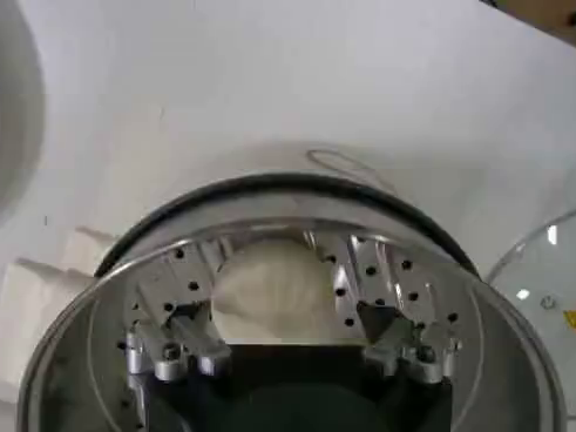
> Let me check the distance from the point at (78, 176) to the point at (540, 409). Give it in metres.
0.408 metres.
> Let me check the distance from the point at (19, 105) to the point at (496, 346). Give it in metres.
0.434 metres.
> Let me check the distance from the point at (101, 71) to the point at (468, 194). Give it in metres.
0.375 metres.
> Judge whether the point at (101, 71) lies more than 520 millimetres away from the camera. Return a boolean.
False
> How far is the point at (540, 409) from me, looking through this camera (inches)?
8.8 inches.
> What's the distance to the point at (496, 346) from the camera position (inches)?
10.0 inches.
